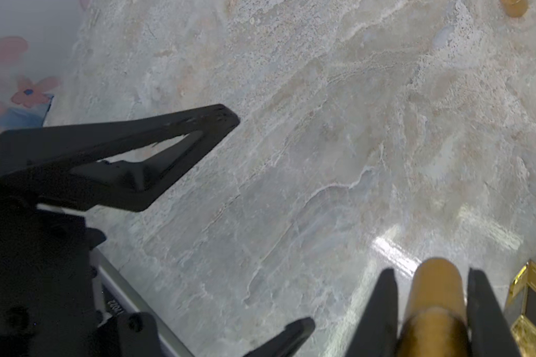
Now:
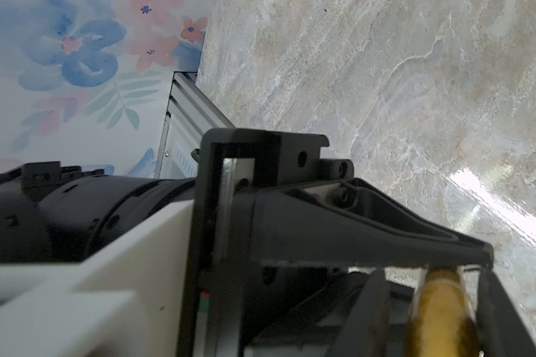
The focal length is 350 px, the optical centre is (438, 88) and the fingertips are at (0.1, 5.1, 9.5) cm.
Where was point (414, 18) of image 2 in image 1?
[340, 141]
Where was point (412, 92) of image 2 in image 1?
[333, 226]
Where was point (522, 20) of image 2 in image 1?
[459, 165]
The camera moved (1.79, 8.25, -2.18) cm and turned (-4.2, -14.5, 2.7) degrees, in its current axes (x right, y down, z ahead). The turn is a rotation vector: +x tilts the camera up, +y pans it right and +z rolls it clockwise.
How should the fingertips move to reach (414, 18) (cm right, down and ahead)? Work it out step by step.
Same point in image 1: (340, 141)
Lens distortion: small, but non-square pixels can throw off triangulation
Depth ≈ 33.0 cm
Right of the camera ≈ -2.2 cm
Down from the camera ≈ -6.1 cm
Offset = (right, down, depth) - fingertips = (-2.2, -6.1, 33.0) - (0.1, 5.1, 9.5) = (-2.3, -11.2, 23.5) cm
Between the fingers? no
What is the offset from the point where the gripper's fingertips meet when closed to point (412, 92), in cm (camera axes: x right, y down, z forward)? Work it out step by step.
Same point in image 1: (333, 226)
Lens distortion: small, but non-square pixels can throw off triangulation
Depth ≈ 33.2 cm
Right of the camera = (x - centre x) · depth / focal length = (412 - 438) · 33.2 / 350 = -2.5 cm
Down from the camera = (y - centre y) · depth / focal length = (92 - 88) · 33.2 / 350 = 0.4 cm
Offset = (right, down, depth) - fingertips = (-2.5, 0.4, 33.2) - (0.1, 5.1, 9.5) = (-2.6, -4.7, 23.7) cm
Between the fingers? no
